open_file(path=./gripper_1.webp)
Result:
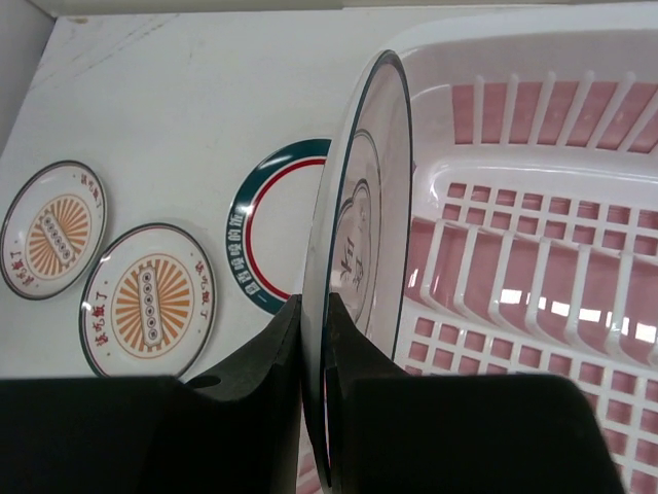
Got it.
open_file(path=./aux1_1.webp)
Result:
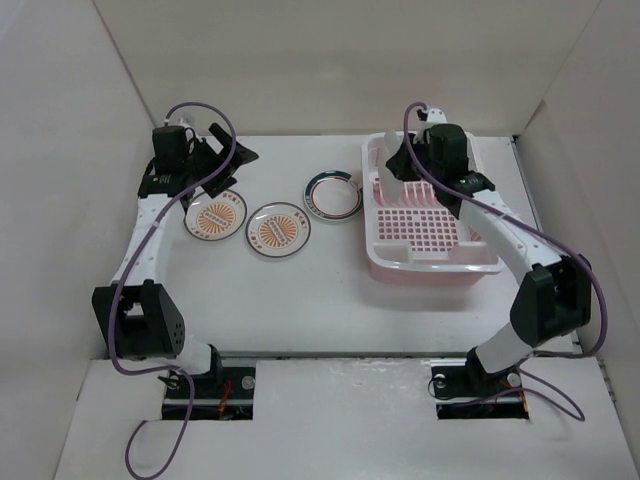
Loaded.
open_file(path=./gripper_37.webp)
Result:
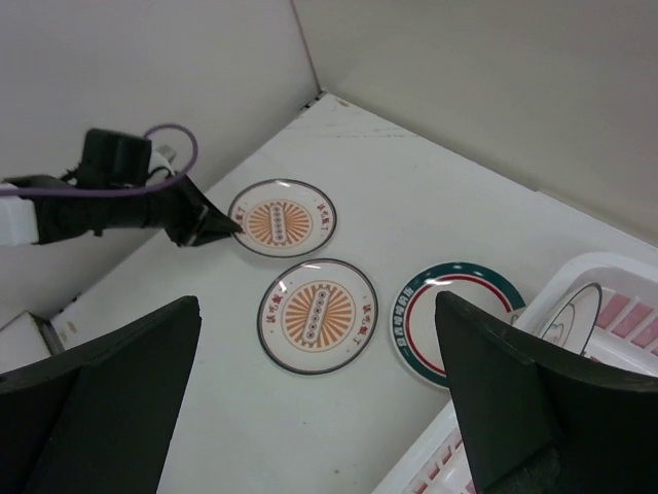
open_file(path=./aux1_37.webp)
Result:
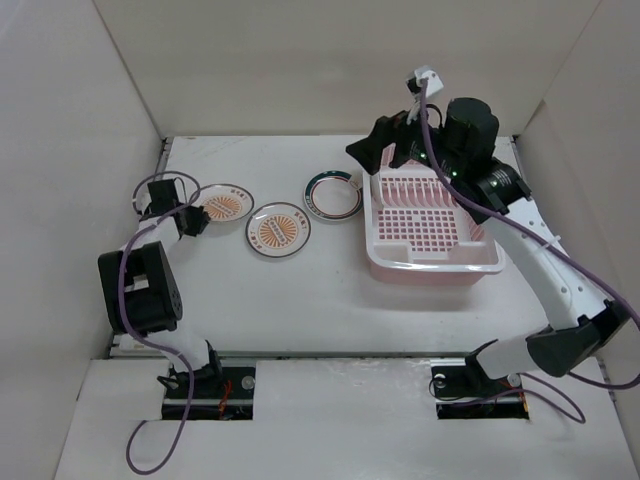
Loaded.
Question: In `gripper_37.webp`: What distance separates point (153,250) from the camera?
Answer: 74.3 centimeters

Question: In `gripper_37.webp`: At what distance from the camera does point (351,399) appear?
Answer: 52.0 centimeters

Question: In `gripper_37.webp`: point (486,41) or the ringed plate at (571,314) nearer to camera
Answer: the ringed plate at (571,314)

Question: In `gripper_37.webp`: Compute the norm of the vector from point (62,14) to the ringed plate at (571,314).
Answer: 72.8 centimeters

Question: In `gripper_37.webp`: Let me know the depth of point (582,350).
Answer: 45.7 centimeters

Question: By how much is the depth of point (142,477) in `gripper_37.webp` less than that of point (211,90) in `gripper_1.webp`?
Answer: 37.6 centimeters

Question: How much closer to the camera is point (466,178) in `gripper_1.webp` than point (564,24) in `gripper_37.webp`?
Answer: 8.7 centimeters

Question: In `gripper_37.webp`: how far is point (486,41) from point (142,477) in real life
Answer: 57.8 centimeters

